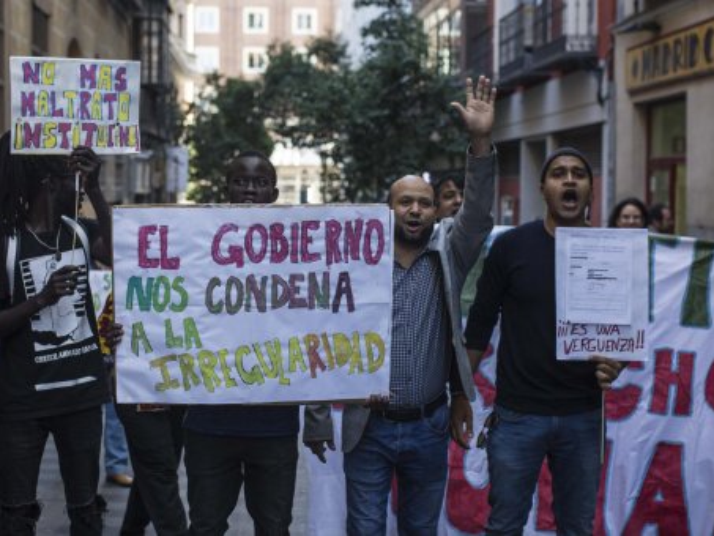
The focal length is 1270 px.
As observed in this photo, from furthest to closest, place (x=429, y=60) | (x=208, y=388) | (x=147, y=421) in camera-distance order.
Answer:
1. (x=429, y=60)
2. (x=147, y=421)
3. (x=208, y=388)

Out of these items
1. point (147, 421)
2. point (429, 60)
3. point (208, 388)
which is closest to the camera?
point (208, 388)

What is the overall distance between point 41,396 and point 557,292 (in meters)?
2.05

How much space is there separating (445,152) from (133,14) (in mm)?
15752

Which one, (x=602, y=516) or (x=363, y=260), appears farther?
(x=602, y=516)

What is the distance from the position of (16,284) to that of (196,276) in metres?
0.85

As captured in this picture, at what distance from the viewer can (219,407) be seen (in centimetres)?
478

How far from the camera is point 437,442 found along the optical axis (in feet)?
16.2

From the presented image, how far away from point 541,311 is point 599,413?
47 cm

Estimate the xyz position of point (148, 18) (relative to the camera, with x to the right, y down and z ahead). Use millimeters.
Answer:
(-5602, -6727, 34080)

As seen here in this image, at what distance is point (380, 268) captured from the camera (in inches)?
187

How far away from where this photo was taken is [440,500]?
196 inches

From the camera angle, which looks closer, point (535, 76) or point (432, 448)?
point (432, 448)

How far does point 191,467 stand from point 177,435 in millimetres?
1659

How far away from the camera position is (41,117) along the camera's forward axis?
18.1 ft

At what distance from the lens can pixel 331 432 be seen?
493 centimetres

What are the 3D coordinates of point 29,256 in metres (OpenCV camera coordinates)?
(-1.31, -0.05, 5.06)

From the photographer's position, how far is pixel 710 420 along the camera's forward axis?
6157 mm

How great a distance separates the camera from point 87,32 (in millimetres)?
24943

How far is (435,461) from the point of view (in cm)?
494

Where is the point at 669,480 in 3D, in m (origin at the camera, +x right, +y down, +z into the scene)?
(1.49, 1.01, 6.08)

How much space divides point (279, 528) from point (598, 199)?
53.9 feet

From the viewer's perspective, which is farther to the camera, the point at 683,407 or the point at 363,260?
the point at 683,407
